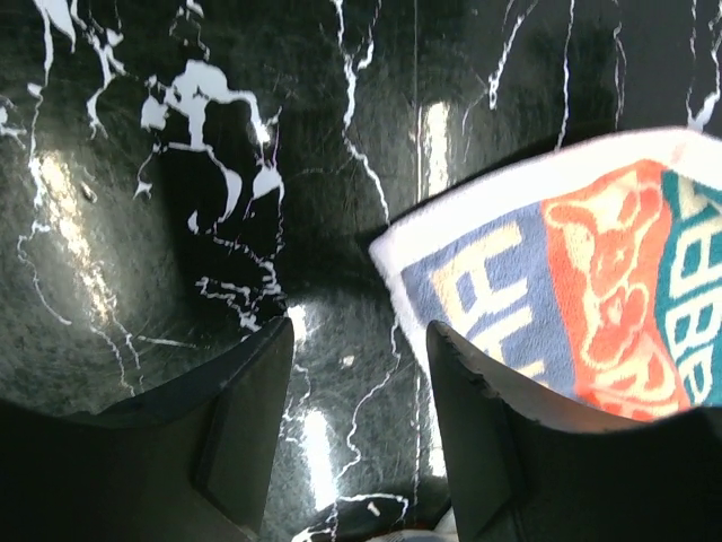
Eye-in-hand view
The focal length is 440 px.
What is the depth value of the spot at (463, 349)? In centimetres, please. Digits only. 11.3
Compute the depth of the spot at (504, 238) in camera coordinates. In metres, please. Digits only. 0.162
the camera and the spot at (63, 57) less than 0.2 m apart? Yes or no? yes
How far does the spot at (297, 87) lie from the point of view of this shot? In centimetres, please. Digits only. 12.3
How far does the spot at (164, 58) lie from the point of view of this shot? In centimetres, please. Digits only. 11.0
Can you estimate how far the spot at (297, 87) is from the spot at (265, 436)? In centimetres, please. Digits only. 9.6
